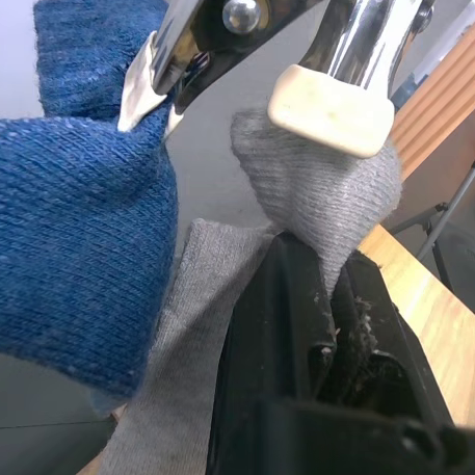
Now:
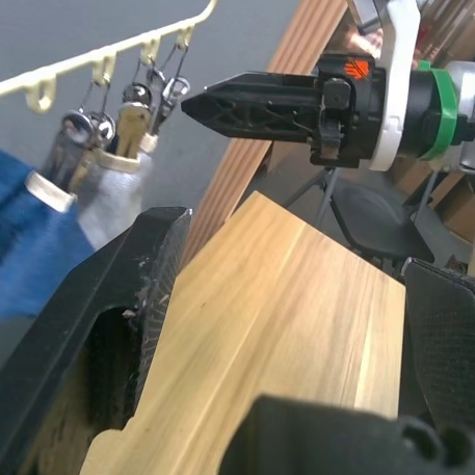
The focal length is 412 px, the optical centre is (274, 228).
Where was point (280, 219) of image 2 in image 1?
[401, 260]
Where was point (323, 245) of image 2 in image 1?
[453, 309]
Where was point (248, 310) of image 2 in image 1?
hidden
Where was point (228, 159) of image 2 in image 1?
hidden
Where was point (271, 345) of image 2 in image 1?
hidden
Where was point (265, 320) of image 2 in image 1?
hidden
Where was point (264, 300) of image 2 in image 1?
hidden
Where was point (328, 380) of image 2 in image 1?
out of view
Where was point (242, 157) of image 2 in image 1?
hidden
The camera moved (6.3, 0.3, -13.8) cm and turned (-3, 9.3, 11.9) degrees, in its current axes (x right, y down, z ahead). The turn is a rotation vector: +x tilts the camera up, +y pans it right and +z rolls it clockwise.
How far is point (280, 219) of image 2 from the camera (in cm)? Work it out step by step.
Same point in image 1: (401, 260)
Lens distortion: small
With the camera's turn undone = (401, 260) rotated by (3, -9.3, -11.9) degrees = (332, 219)
Shift in x = 332 − 280 = 52 px
Pixels from centre = 332 − 274 = 58 px
Depth = (focal length × move right − pixels from centre × move ahead) ÷ shift = (412 × 6.3 − 58 × (-13.8)) ÷ 52 = (2595.6 − (-800.4)) ÷ 52 = 3396 ÷ 52 = 65.3 cm
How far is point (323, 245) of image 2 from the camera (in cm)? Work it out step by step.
Same point in image 1: (453, 309)
Lens distortion: small
With the camera's turn undone = (453, 309) rotated by (3, -9.3, -11.9) degrees = (387, 254)
Shift in x = 387 − 323 = 64 px
Pixels from centre = 387 − 274 = 113 px
Depth = (focal length × move right − pixels from centre × move ahead) ÷ shift = (412 × 6.3 − 113 × (-13.8)) ÷ 64 = (2595.6 − (-1559.4)) ÷ 64 = 4155 ÷ 64 = 64.9 cm
